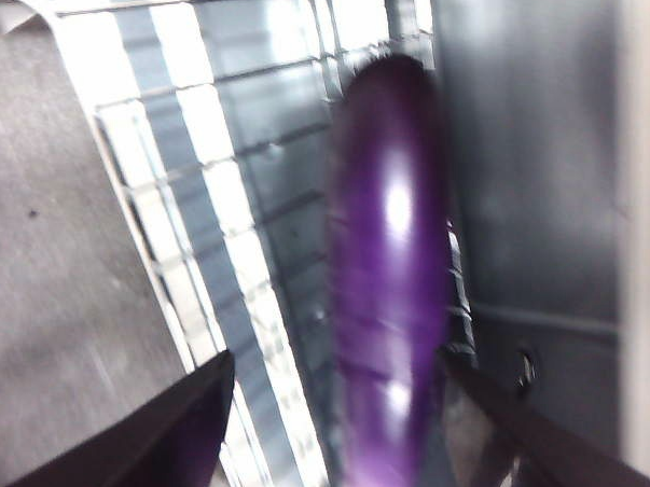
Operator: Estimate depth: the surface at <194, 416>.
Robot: 3.7 inches
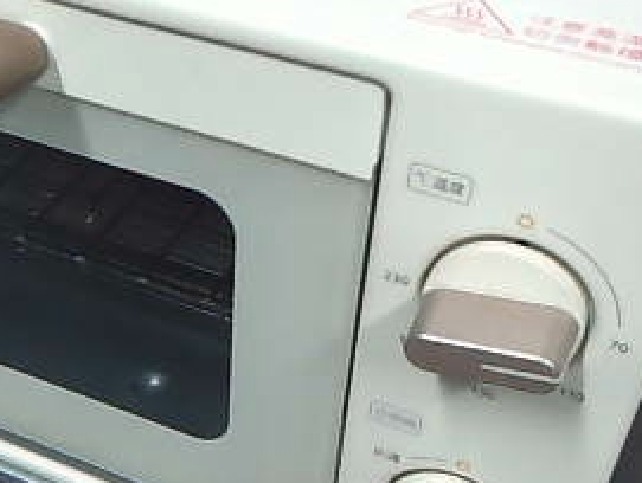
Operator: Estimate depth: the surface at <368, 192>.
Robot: 9.1 inches
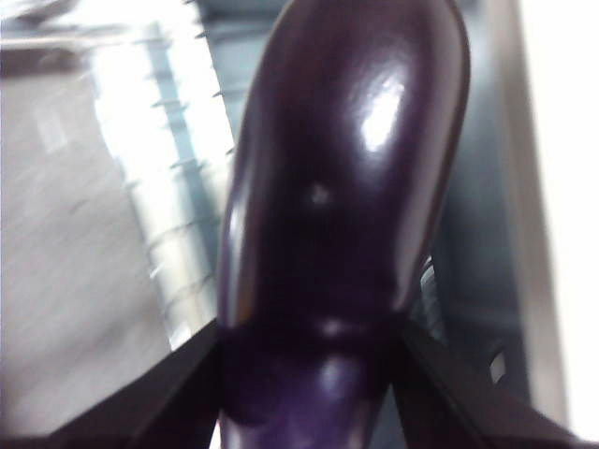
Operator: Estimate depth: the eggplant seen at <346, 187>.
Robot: 3.0 inches
